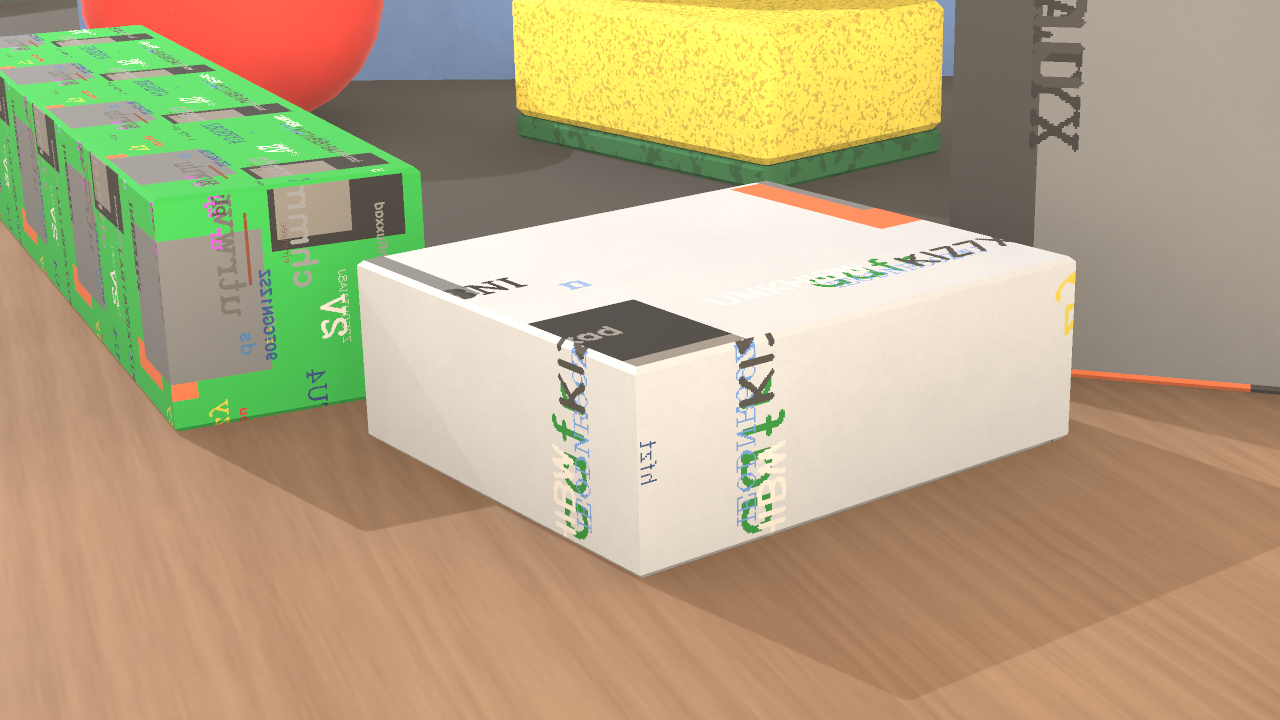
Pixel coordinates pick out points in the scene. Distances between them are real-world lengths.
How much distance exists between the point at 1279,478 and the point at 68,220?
222 mm

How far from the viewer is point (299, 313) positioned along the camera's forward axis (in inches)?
12.47

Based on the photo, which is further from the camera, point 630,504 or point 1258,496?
point 1258,496

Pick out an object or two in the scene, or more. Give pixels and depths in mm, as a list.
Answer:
- sponge (733, 83): 459 mm

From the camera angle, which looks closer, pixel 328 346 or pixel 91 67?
pixel 328 346

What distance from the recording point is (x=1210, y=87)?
30.5 centimetres

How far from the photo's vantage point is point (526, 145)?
1.699ft

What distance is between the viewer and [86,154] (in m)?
0.344

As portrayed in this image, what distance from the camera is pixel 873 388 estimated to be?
0.273m

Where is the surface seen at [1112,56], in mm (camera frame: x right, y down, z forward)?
(74, -47, 309)

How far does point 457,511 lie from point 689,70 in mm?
214

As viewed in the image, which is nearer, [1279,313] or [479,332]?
[479,332]

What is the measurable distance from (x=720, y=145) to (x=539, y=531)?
212 mm

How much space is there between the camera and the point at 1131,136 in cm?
31.1

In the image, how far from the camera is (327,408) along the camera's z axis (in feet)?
1.060

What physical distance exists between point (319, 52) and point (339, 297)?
21.9 cm

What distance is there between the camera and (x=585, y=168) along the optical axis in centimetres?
48.9

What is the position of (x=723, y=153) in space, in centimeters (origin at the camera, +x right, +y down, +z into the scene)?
(2.0, -4.9, 46.9)
